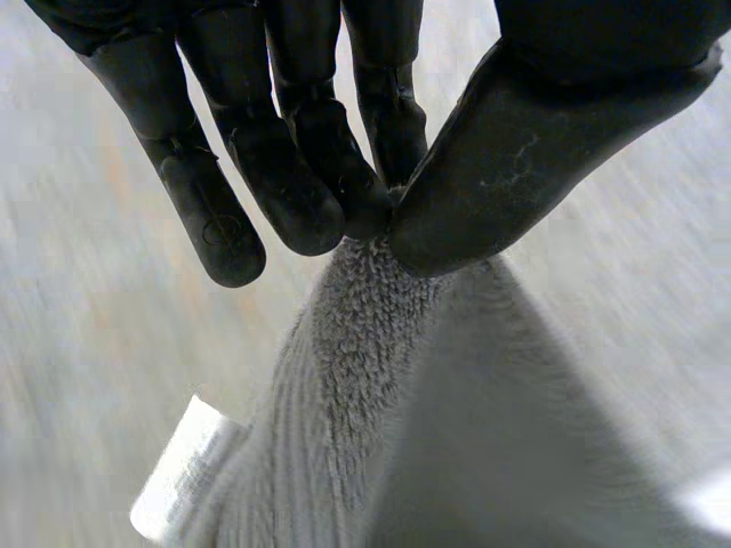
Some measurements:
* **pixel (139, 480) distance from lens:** 44.2 centimetres
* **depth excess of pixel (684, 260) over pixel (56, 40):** 12.3 centimetres
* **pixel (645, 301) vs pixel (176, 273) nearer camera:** pixel (176, 273)
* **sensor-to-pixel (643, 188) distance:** 67.0 centimetres
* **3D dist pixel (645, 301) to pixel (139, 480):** 66.3 centimetres
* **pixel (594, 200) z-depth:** 64.5 centimetres
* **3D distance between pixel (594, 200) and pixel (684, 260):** 16.4 centimetres
